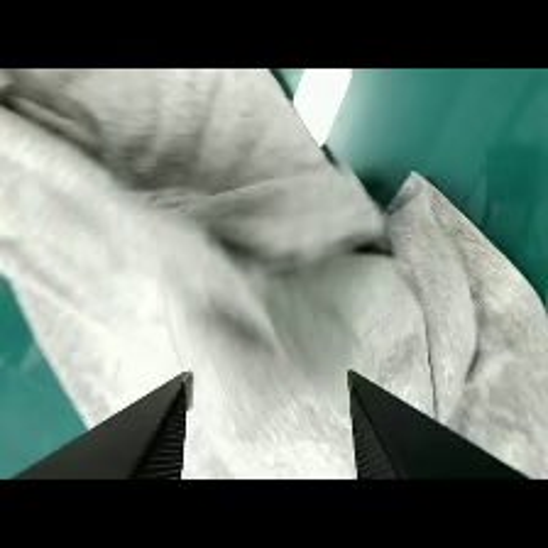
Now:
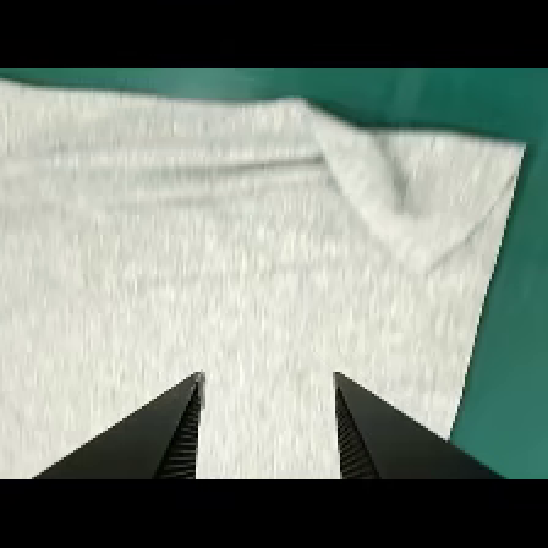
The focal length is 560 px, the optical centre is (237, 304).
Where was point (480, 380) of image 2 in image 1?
out of view
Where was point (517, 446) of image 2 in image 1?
out of view
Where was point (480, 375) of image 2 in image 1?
out of view
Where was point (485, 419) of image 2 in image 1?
out of view
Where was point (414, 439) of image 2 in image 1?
on the gripper
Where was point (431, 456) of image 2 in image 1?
on the gripper
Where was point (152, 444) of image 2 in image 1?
on the gripper
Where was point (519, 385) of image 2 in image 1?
out of view
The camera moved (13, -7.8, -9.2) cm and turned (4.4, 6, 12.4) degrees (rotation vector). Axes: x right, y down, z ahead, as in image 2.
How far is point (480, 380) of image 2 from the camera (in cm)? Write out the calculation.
In image 1: out of view, so can't triangulate
Estimated depth ≈ 31.3 cm
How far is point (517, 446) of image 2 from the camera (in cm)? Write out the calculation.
In image 1: out of view, so can't triangulate
Estimated depth ≈ 31.8 cm
